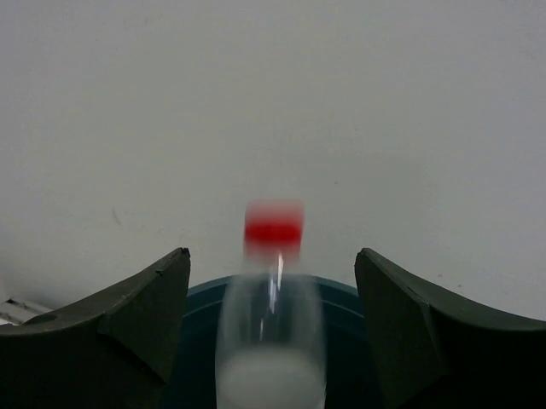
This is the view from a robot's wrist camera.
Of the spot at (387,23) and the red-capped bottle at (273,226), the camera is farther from the red-capped bottle at (273,226).
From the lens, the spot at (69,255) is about 56.1 cm away.
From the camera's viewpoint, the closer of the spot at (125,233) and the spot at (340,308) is the spot at (340,308).
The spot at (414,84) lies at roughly 27.4 cm from the camera.
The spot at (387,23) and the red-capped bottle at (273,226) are 22.2 cm apart.
